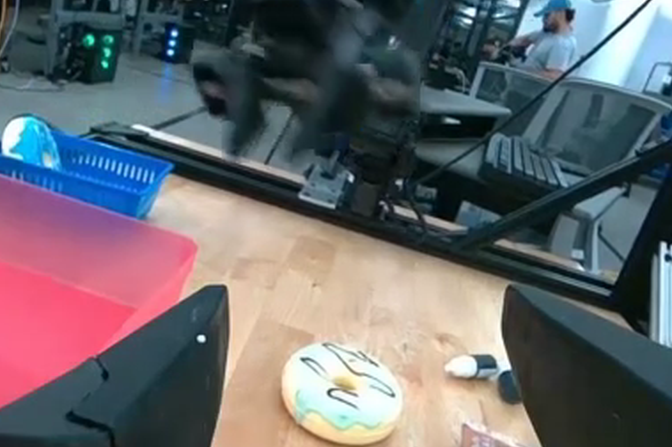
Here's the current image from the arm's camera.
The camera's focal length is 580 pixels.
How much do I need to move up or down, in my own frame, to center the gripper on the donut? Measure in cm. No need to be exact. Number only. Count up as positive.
-18
